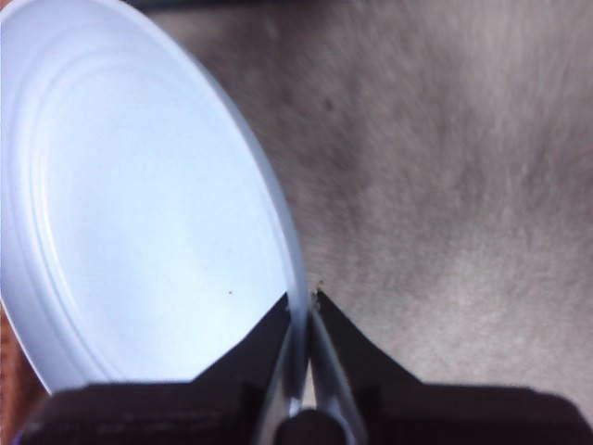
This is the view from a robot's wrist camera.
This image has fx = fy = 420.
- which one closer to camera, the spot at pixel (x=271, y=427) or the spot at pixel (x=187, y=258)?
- the spot at pixel (x=271, y=427)
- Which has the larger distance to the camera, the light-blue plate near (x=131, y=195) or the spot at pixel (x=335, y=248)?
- the spot at pixel (x=335, y=248)
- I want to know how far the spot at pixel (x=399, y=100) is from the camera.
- around 200 mm
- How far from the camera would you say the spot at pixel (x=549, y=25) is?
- around 170 mm
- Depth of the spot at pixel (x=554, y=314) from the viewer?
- around 172 mm
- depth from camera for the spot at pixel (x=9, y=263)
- around 215 mm
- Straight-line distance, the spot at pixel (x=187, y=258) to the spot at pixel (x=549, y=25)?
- around 176 mm
